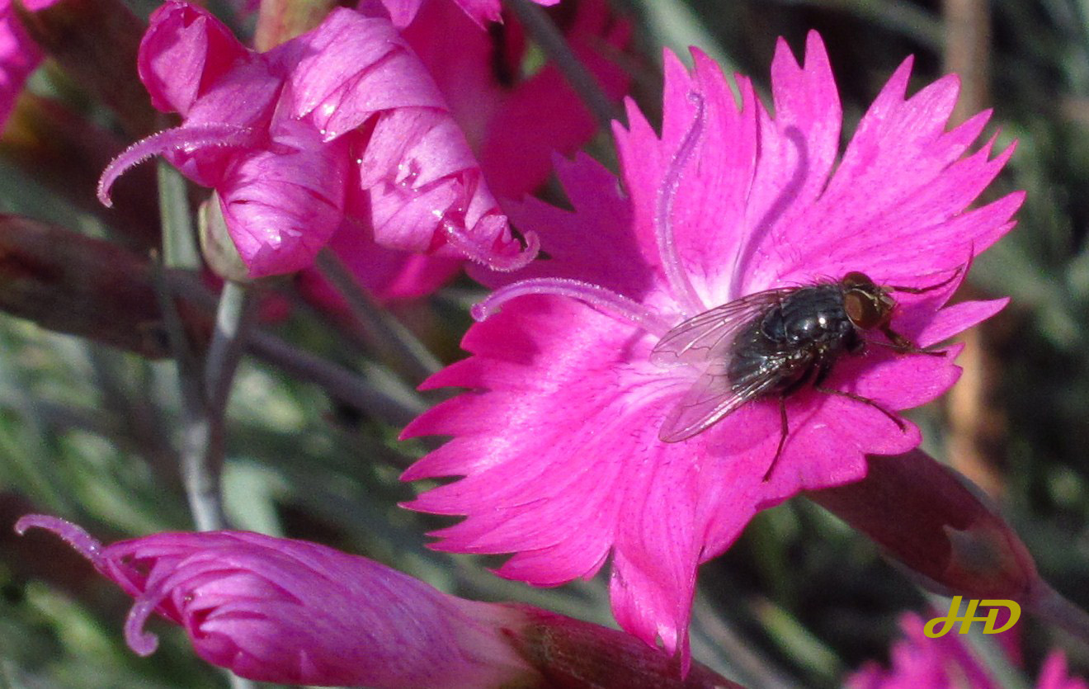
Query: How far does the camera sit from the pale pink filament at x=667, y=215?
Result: Approximately 6.3 centimetres.
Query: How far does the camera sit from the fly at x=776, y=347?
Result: Approximately 6.1 centimetres.
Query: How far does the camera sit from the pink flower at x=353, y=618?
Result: Approximately 5.3 centimetres.
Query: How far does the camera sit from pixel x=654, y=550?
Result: Approximately 5.8 centimetres.
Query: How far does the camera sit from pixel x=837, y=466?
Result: Approximately 5.6 centimetres.
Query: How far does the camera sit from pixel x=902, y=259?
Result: Approximately 6.1 centimetres.
